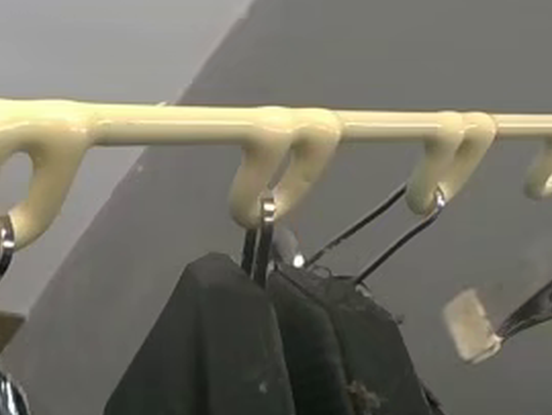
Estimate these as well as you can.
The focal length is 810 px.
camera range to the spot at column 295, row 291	90mm
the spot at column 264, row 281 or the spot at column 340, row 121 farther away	the spot at column 340, row 121
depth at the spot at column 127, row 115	105mm
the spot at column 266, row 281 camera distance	96mm
